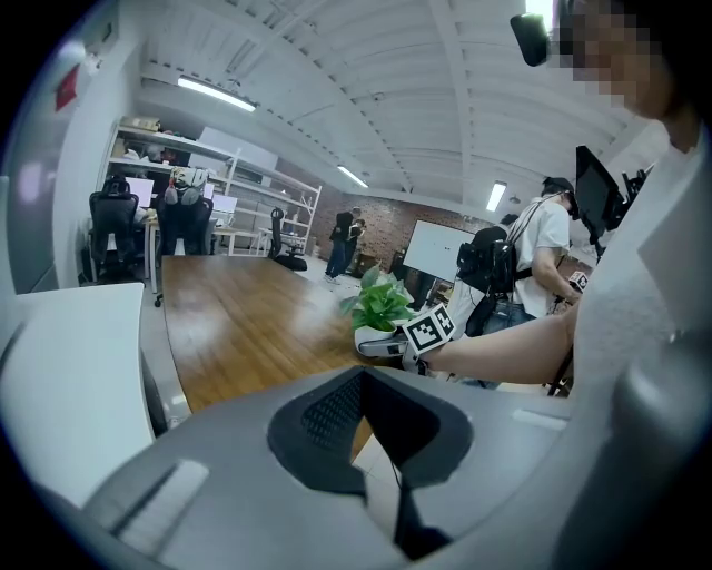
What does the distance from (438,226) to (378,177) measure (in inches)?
96.55

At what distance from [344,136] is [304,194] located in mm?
1747

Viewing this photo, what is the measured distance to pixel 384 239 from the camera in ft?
14.835

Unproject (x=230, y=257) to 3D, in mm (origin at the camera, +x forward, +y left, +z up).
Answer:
(779, 707, 145)

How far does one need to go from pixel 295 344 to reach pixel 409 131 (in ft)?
10.346

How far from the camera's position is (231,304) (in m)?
0.414

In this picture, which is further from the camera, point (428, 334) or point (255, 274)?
point (255, 274)

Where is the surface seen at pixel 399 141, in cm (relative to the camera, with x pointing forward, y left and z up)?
(239.1, -68.0, 249.0)

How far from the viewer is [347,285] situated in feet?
12.138

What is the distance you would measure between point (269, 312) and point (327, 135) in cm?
379.8

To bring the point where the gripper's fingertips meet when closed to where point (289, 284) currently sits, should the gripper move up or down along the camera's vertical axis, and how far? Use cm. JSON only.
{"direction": "up", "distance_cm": 5.3}

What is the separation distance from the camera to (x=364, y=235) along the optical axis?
15.643 feet

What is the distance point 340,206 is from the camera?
5005 millimetres

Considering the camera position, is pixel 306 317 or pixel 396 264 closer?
pixel 306 317

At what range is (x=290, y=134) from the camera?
2608mm

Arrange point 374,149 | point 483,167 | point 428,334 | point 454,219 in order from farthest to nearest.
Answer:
1. point 454,219
2. point 374,149
3. point 483,167
4. point 428,334

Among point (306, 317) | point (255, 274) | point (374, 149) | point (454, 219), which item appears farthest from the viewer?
point (454, 219)

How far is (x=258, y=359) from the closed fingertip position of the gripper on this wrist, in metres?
0.285

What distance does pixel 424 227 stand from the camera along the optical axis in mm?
2808

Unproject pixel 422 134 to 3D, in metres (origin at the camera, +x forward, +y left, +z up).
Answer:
(1.991, -0.937, 2.304)

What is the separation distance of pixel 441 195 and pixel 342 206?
9.521 ft

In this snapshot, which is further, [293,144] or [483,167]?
[293,144]

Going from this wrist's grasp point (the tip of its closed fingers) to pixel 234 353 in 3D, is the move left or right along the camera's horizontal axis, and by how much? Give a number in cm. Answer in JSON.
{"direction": "left", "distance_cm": 25.3}

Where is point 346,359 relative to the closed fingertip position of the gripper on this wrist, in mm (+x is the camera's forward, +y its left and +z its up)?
(260, 41, -120)

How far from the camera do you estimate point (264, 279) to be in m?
0.653

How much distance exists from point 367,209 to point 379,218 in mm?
486

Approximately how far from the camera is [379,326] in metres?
0.386
